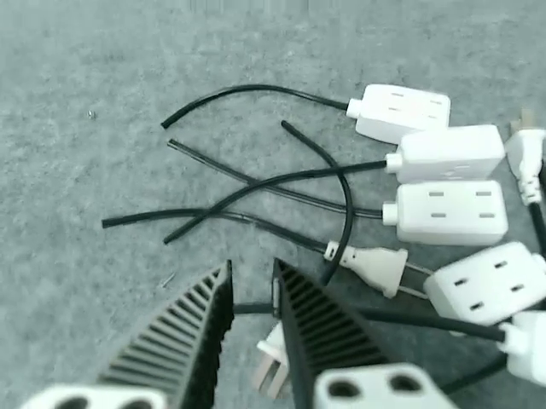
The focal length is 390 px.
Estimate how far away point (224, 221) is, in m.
0.185
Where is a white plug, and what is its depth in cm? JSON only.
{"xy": [275, 344], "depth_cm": 15.7}
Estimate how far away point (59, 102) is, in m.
0.219
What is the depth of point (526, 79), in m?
0.212
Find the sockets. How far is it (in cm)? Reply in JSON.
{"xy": [448, 212], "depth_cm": 17.2}
